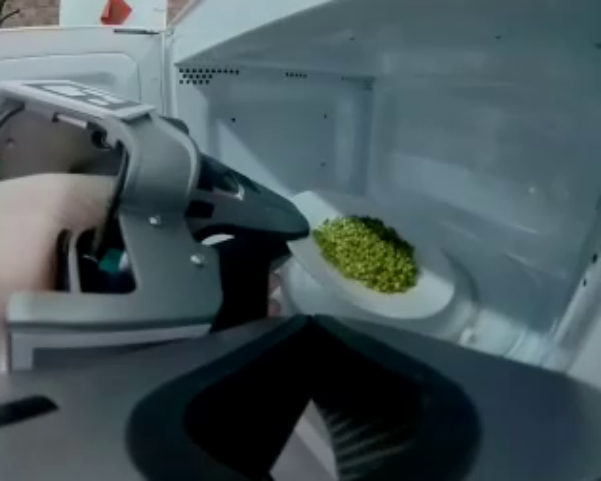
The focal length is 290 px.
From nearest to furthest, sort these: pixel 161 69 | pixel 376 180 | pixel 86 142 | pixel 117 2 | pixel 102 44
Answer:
pixel 86 142, pixel 102 44, pixel 161 69, pixel 376 180, pixel 117 2

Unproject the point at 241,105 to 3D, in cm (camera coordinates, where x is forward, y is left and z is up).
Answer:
(25.3, 5.9, 12.9)

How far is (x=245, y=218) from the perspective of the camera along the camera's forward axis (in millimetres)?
151

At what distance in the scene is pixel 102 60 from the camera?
0.16 m

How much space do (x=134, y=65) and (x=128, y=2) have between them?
122.1 cm

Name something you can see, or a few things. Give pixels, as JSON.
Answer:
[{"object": "microwave", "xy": [523, 71]}, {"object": "white plate", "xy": [441, 300]}]

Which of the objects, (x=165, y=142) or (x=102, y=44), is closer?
(x=165, y=142)

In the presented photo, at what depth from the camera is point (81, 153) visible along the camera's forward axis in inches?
4.09

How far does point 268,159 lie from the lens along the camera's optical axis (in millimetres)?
307

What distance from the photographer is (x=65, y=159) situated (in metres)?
0.10

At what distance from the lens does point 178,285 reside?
0.307 feet

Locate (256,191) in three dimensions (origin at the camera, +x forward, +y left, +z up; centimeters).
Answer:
(16.6, 2.6, 2.8)

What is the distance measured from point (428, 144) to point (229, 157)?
233 millimetres

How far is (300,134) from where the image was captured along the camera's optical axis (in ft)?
1.03

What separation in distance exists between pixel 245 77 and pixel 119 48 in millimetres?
115

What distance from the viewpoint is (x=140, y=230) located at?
0.09 meters

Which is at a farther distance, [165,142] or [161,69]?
[161,69]

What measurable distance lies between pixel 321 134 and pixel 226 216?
231 millimetres
